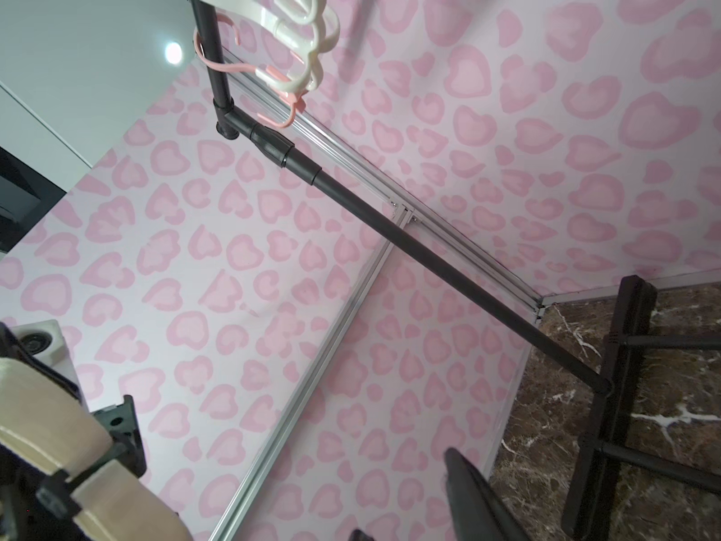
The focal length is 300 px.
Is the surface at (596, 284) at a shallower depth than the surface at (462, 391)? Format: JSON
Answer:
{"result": true}
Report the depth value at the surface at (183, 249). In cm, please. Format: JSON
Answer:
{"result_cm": 61.5}
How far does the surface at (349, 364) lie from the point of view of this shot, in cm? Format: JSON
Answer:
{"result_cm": 64.8}
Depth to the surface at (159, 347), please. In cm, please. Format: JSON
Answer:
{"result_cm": 57.5}
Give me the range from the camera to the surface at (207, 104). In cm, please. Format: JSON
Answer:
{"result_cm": 67.3}
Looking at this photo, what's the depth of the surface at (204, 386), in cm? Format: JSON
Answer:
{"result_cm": 58.2}
